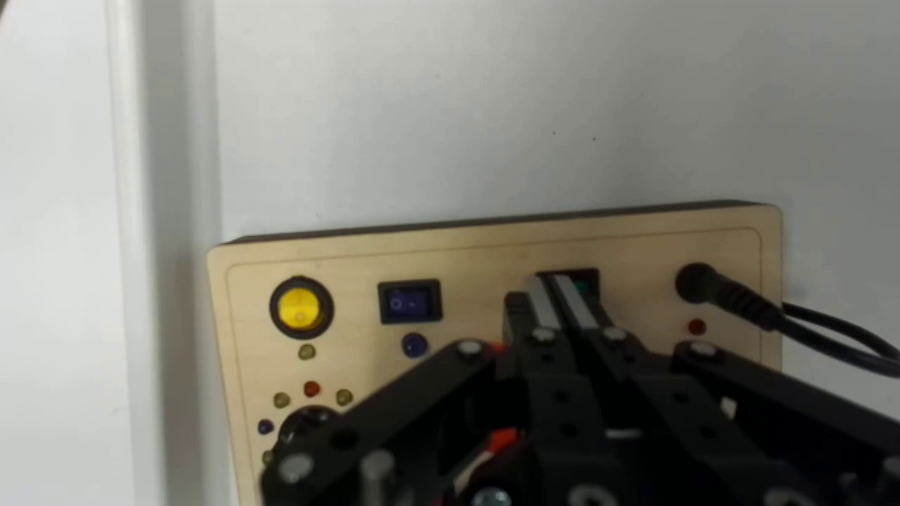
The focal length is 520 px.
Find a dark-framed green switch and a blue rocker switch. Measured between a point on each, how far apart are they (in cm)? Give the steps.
Dark-framed green switch: pixel (583, 286), depth ≈ 16.9 cm
Blue rocker switch: pixel (410, 303), depth ≈ 17.3 cm
Difference across the image ≈ 5.8 cm
Depth difference = 17.3 - 16.9 = 0.4 cm
Total distance = √(difference across the image² + depth difference²) = √(5.8² + 0.4²) = 5.8 cm
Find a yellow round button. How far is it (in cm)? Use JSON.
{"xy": [299, 310], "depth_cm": 17.6}
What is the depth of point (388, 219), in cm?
20.1
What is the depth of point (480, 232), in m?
0.17
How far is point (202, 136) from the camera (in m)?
0.20
